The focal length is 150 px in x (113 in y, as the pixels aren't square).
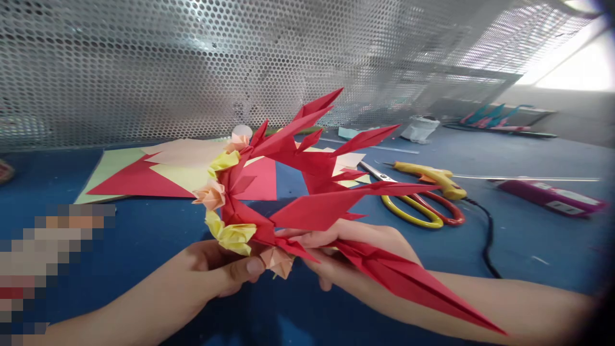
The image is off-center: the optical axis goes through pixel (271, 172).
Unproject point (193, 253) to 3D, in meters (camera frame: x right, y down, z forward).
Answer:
(-0.066, 0.092, 0.130)

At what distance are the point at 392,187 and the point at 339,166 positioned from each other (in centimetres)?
22.6

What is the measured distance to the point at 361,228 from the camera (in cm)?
10.8

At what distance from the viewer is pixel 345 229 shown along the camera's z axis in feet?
0.356

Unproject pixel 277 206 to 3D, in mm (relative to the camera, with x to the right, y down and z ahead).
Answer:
(12, 73, 242)

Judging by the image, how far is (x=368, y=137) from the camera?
0.514ft

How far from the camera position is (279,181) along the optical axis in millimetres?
294

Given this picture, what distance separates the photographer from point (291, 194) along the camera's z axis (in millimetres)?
270

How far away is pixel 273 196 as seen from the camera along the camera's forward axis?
26.2 cm

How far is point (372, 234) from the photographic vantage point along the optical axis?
0.105 metres

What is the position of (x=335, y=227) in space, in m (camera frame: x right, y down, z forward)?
(0.047, 0.053, 0.111)

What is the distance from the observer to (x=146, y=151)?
1.194 ft

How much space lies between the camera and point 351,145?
16.8 cm
